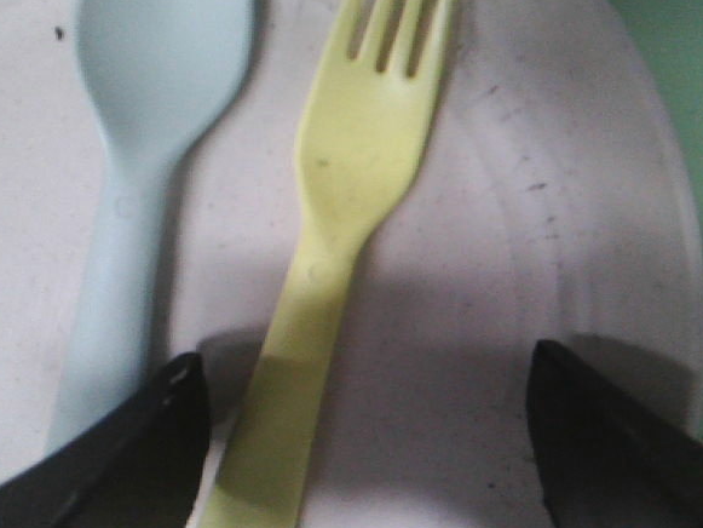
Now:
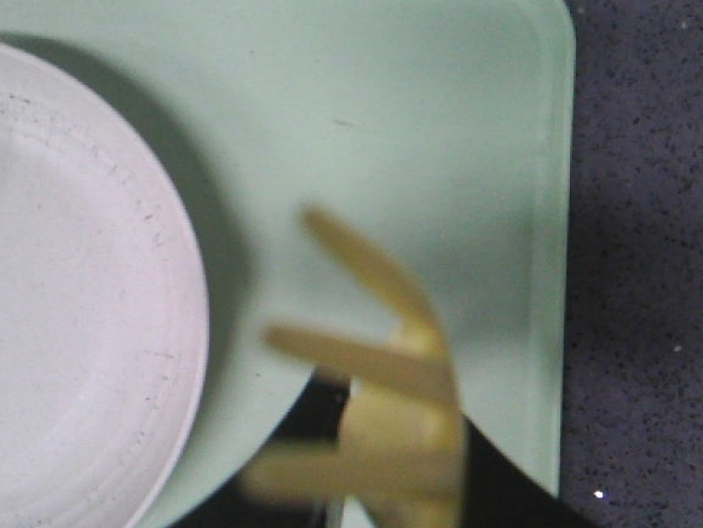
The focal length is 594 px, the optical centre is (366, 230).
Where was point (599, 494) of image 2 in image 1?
out of view
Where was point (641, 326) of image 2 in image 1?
out of view
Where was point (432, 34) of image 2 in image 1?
out of view
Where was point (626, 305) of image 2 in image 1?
out of view
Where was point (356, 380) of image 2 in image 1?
moved
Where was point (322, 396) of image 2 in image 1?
on the gripper
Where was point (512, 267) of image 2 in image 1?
out of view
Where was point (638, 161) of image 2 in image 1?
out of view
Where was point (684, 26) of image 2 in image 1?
out of view
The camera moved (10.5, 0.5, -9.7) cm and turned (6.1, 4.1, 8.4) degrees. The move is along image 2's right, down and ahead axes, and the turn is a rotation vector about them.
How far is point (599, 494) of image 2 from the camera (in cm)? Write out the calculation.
In image 1: out of view, so can't triangulate
Estimated depth ≈ 22.1 cm
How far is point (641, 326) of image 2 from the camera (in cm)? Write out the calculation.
In image 1: out of view, so can't triangulate
Estimated depth ≈ 22.4 cm
